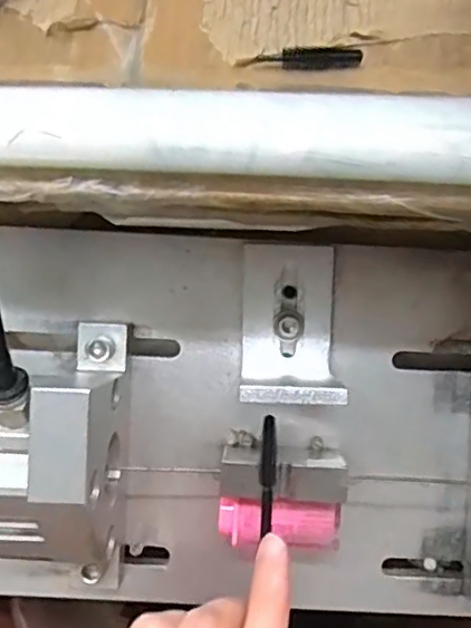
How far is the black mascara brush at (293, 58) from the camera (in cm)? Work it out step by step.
Opposite edges: (239, 63), (362, 60)
Actual span across the view: about 4.0 cm
Span in pixels = sqrt((362 - 239)^2 + (63 - 60)^2) = 123 px
Focal length: about 650 px
Distance = focal length * actual span / span in pixels = 650 * 4.0 / 123 = 21.1 cm
